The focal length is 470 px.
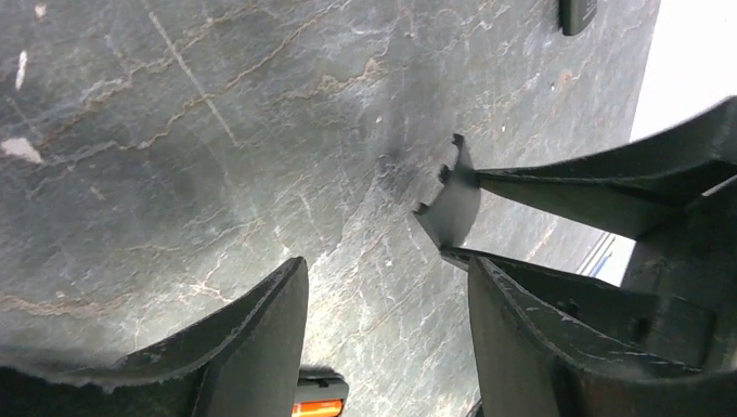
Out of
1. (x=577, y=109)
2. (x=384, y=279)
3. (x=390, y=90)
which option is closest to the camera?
(x=390, y=90)

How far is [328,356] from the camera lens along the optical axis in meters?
0.22

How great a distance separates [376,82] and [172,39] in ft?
0.27

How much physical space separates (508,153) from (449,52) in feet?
0.35

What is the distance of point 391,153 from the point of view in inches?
8.21

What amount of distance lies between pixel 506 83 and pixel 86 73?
0.724ft

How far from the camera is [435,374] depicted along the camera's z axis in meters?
0.32

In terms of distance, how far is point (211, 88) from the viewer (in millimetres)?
136

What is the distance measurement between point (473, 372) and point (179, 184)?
313 millimetres

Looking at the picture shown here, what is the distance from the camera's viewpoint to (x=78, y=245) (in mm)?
122

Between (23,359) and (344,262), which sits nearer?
(23,359)

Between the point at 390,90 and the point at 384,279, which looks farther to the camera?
the point at 384,279

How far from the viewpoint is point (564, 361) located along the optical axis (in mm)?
67

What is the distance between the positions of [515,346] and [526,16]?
0.759 feet

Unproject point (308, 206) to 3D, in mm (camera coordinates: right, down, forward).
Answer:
(-23, -1, 180)

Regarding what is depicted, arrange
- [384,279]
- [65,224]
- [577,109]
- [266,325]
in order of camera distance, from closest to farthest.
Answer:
[266,325] → [65,224] → [384,279] → [577,109]

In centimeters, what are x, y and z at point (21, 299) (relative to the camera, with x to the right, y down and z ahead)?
(-8.4, 2.2, 11.6)

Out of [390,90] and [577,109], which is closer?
[390,90]

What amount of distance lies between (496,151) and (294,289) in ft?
0.65

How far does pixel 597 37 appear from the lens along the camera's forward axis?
0.37m

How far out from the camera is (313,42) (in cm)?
15.8

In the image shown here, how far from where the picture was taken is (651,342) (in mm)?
116

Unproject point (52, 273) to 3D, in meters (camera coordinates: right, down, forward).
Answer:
(-0.078, 0.016, 0.120)
